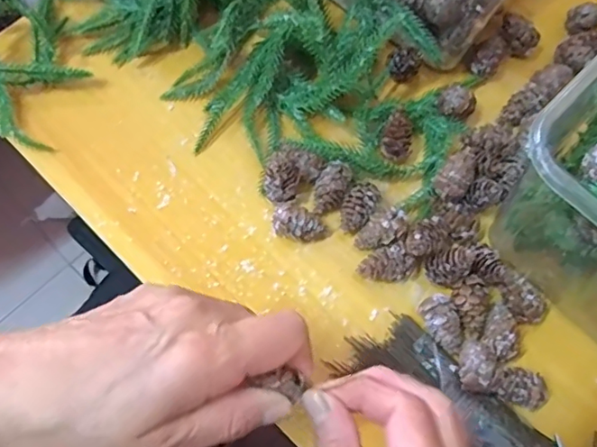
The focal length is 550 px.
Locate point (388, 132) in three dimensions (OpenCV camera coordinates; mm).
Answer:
(61, -62, 375)

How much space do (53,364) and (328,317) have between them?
188 mm

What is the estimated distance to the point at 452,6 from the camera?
36.1cm

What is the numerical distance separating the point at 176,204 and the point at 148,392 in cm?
19.5

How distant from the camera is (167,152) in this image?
39.1cm

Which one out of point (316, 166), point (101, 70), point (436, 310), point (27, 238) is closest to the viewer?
point (436, 310)

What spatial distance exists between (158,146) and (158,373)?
22.4 centimetres

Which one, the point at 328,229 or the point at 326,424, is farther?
the point at 328,229

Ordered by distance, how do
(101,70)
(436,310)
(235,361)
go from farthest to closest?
(101,70), (436,310), (235,361)

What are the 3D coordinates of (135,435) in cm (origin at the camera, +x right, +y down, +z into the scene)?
(-5.9, 7.7, 19.9)

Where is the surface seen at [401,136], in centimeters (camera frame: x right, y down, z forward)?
(7.0, -5.9, 37.3)

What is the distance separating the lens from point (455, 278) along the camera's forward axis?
0.346 m

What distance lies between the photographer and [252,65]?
384 mm

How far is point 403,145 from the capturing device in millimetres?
376

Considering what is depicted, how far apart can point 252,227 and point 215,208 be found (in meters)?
0.029

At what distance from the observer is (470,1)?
0.361 metres

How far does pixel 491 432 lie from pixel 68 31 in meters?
0.404

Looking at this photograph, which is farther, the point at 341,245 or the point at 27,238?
the point at 27,238

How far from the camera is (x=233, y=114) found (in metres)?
0.401

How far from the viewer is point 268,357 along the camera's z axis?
0.731 ft

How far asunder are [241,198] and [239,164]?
0.026m

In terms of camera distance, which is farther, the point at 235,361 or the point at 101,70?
the point at 101,70

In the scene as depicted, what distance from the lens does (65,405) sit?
198 millimetres
